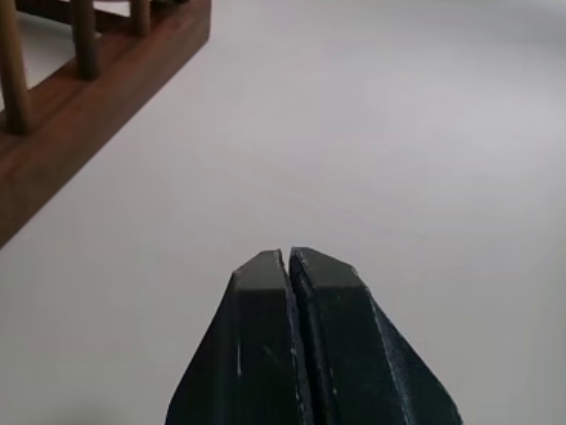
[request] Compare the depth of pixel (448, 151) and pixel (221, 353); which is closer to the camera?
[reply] Pixel (221, 353).
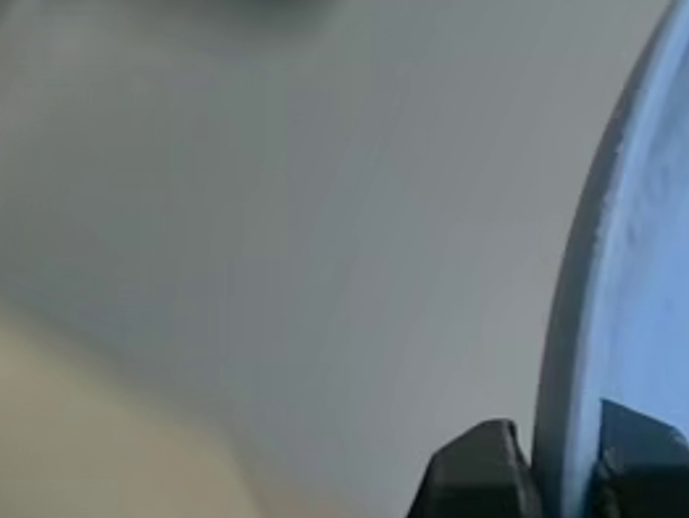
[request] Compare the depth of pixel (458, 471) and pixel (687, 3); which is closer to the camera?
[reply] Pixel (458, 471).
